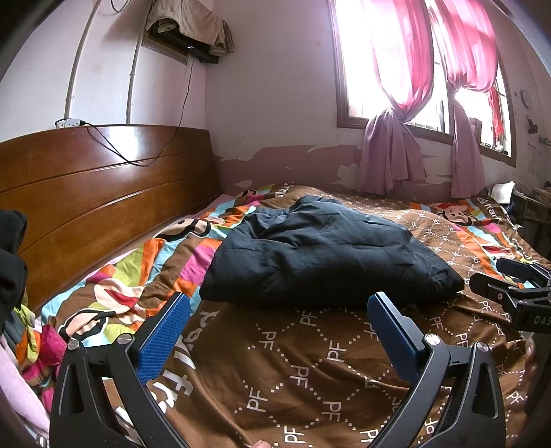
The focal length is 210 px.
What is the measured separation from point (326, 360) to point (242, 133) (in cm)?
135.8

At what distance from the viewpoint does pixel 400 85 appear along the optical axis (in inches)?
36.27

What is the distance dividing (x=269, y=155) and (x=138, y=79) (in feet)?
3.065

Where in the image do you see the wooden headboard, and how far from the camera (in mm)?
(103, 192), 553 mm

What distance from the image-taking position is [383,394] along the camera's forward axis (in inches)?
7.45

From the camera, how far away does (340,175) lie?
1.276 metres

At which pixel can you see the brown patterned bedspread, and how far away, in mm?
(310, 372), 231 mm

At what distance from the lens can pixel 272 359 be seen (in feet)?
0.820

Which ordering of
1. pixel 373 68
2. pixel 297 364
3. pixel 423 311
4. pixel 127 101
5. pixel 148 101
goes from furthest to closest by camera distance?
pixel 373 68 → pixel 148 101 → pixel 127 101 → pixel 423 311 → pixel 297 364

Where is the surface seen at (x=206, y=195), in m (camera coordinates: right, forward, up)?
(-0.430, 1.275, 0.225)

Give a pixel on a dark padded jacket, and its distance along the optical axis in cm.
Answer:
(320,261), 32.0 cm

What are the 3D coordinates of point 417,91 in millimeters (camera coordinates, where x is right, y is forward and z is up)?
(912, 899, 895)

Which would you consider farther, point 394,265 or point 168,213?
point 168,213

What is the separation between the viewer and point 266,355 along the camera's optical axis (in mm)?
257

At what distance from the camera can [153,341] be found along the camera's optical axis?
0.242 feet

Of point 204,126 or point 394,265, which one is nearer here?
point 394,265

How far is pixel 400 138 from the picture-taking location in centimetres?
103.3

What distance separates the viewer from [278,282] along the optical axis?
308mm

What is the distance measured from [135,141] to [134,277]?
0.588m
